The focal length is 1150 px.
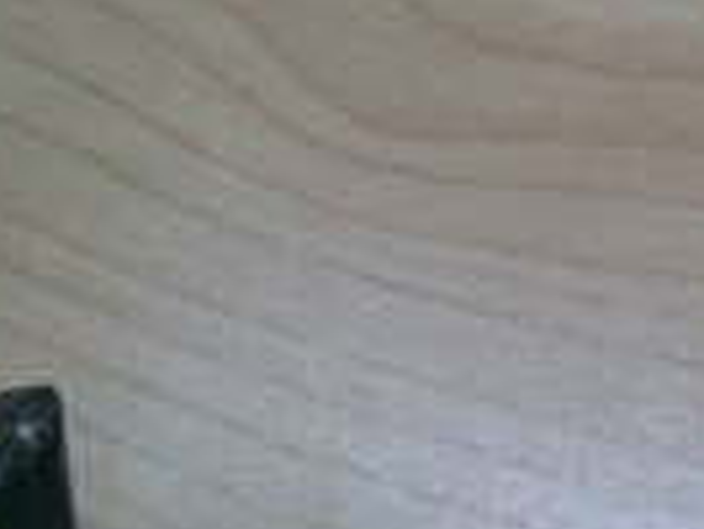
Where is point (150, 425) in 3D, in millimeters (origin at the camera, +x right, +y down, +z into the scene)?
(-18, 15, 109)

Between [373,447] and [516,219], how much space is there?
27 mm

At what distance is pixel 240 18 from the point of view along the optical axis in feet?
0.438

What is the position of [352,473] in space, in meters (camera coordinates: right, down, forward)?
(0.000, 0.019, 0.104)

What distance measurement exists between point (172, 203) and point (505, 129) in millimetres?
35

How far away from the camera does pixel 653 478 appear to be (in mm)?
99

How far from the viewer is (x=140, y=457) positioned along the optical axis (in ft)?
0.354

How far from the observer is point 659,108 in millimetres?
119

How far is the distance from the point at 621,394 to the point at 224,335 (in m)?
0.038

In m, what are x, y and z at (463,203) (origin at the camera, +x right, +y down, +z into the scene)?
(0.011, -0.006, 0.117)

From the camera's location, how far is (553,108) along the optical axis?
0.398 feet

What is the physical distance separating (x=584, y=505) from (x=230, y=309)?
0.039 metres

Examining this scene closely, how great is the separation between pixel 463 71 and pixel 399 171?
0.014m

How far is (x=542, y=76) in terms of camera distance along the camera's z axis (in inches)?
4.86

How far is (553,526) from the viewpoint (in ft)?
0.322

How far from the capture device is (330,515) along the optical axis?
0.102m

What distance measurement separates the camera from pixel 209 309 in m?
0.115

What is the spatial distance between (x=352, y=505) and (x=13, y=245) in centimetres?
4.5
